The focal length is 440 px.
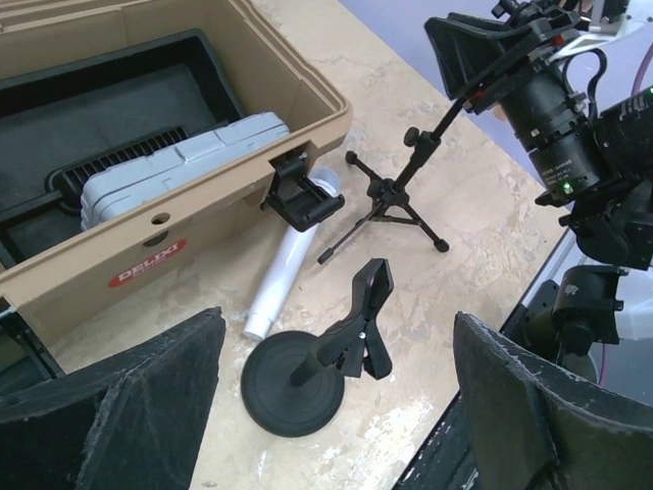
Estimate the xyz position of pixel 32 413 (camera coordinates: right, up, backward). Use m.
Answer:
(-0.043, -0.025, -0.068)

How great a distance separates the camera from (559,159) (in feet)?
1.178

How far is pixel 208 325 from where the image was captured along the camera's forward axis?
131mm

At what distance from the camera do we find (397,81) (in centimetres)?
75.4

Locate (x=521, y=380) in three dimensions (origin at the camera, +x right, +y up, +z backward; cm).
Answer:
(3.9, -2.7, -8.5)

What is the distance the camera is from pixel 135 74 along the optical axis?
0.491 m

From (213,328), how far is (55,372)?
0.711 feet

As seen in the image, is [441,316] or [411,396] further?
[441,316]

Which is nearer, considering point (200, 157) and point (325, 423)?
point (200, 157)

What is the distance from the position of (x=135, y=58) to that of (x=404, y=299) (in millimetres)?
407

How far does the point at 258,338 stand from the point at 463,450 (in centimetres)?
26.3

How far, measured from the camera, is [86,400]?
77 mm

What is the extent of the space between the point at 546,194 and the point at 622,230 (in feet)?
0.243

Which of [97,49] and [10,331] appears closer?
[10,331]

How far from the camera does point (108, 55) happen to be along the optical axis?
45.1cm

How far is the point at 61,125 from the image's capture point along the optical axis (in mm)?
458

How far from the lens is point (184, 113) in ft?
1.719

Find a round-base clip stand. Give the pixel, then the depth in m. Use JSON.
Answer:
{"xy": [296, 381], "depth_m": 0.449}
